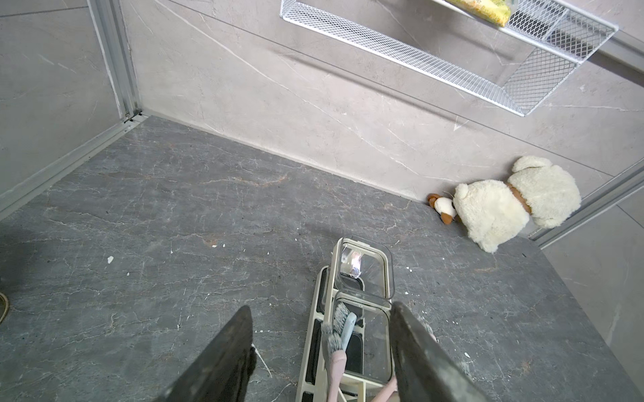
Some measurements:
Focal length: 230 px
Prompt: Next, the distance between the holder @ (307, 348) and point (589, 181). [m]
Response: about 0.779 metres

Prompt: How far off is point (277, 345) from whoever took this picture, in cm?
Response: about 30.2 centimetres

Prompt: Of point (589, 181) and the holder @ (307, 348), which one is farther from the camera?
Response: point (589, 181)

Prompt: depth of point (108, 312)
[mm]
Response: about 273 millimetres

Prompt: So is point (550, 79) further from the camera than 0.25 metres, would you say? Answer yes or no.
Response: yes

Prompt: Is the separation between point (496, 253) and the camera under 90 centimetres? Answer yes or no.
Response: yes

